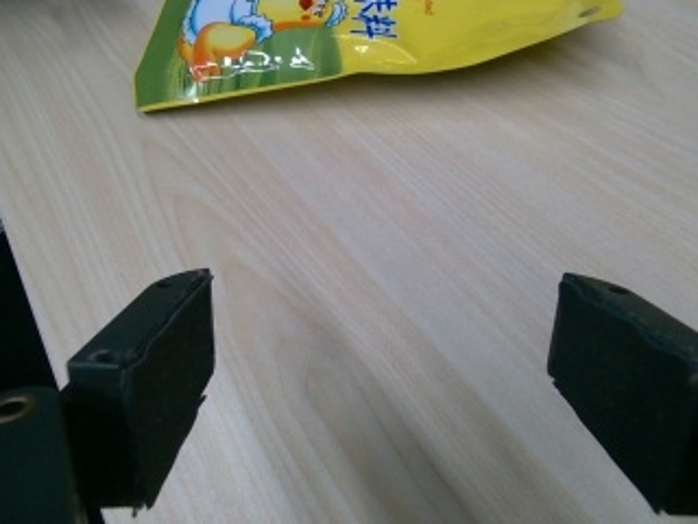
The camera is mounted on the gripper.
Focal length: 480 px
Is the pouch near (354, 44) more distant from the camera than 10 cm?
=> Yes.
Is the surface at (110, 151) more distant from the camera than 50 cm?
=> No.
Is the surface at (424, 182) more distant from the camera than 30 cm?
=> No.
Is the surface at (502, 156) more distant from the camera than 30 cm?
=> No.
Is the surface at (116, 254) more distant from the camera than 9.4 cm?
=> Yes.
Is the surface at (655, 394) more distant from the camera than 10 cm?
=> No.
